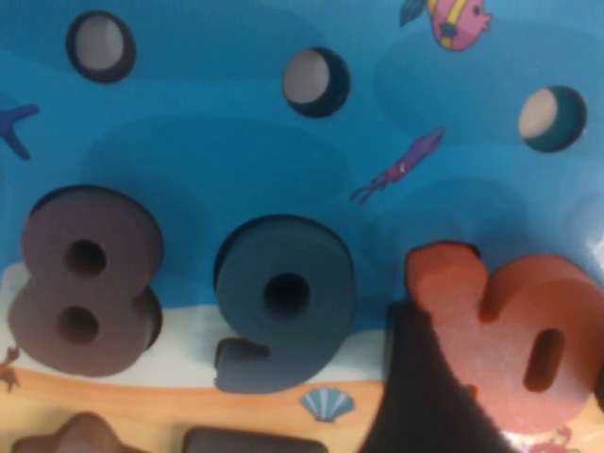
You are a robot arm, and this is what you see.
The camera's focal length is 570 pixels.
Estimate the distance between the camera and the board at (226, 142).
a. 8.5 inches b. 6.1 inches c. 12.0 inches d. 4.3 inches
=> d
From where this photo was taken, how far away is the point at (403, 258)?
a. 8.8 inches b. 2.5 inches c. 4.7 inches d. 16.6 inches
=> c
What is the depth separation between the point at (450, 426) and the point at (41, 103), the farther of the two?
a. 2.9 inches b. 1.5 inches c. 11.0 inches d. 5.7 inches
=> b
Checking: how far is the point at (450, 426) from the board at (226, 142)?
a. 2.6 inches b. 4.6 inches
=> a
